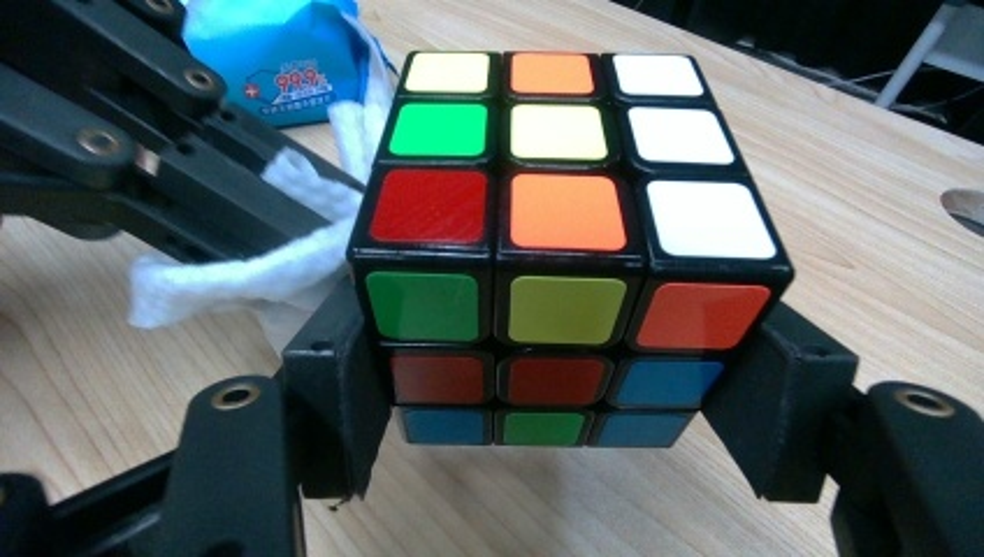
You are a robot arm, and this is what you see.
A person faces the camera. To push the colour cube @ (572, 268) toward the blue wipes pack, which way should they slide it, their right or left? right
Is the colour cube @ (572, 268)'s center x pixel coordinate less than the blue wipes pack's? no
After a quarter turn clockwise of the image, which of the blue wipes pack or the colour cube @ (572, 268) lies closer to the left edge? the colour cube
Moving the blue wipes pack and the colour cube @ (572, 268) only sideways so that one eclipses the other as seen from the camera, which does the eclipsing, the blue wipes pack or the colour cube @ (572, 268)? the colour cube
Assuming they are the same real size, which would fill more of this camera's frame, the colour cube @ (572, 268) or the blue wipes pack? the colour cube
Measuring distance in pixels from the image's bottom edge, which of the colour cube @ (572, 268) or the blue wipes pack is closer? the colour cube
